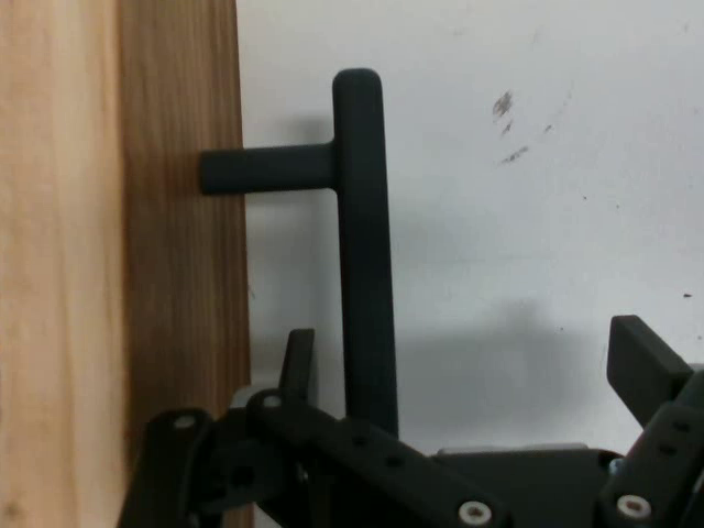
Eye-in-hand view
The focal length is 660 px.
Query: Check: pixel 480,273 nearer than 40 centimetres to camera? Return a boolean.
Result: True
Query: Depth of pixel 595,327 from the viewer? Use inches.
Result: It's 10 inches away.
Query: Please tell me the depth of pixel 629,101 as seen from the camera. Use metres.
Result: 0.25 metres.
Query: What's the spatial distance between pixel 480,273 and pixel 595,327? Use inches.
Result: Estimated: 2 inches.
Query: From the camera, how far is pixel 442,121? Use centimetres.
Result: Roughly 25 centimetres.
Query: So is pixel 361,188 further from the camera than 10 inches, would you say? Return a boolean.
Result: False
